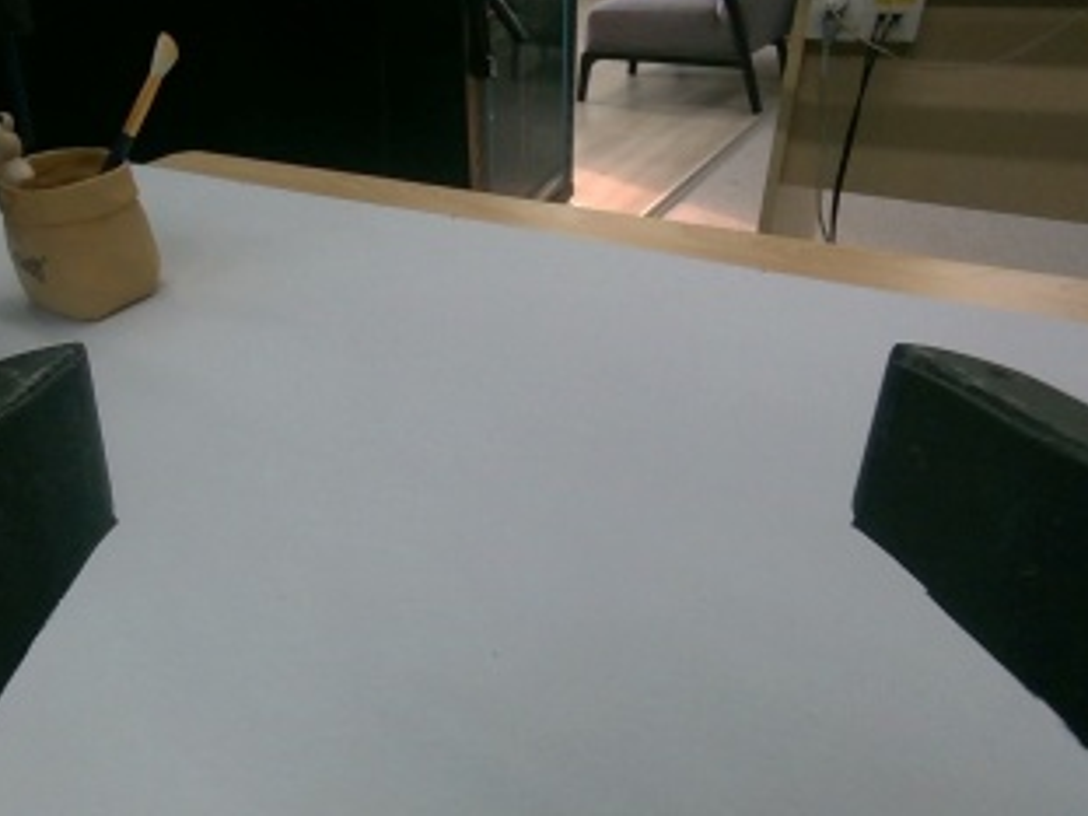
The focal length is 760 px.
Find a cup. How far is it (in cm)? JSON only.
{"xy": [78, 229], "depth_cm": 39.6}
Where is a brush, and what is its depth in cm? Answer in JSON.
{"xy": [166, 54], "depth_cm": 39.6}
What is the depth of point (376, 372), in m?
0.359
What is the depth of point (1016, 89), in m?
1.217
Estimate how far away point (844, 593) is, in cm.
23.0
